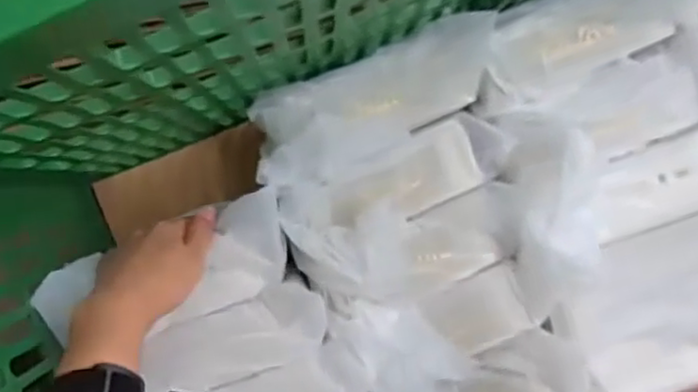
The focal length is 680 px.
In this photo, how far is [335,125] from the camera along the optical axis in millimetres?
494

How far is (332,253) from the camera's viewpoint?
48.8 centimetres

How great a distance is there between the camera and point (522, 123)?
51.2 centimetres

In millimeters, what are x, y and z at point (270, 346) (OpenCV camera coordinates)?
(-60, 115, 508)

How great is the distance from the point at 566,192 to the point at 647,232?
0.08 meters

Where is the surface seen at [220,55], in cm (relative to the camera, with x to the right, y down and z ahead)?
(-7.0, -7.5, 36.2)

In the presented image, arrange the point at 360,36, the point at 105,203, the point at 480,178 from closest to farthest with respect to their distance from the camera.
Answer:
1. the point at 360,36
2. the point at 480,178
3. the point at 105,203

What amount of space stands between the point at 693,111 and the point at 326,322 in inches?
11.37

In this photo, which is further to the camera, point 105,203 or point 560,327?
point 105,203

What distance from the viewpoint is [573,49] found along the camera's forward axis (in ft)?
1.68

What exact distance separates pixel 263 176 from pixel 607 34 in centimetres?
25.5

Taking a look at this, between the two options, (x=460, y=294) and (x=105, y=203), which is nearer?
(x=460, y=294)

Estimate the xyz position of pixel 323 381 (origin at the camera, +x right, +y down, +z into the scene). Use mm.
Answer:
(-21, 139, 506)

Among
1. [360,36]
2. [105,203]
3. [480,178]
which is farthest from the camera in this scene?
[105,203]

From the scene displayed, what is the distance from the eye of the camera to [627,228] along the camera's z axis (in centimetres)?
51.7

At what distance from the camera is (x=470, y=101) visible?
1.686ft

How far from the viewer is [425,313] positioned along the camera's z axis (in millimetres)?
517

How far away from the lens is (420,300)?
20.34 inches

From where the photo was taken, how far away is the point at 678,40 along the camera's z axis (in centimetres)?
51.4

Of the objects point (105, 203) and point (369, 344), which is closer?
point (369, 344)

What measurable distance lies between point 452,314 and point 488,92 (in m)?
0.16

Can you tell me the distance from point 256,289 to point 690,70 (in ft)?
1.09

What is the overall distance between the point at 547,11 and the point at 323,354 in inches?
11.39
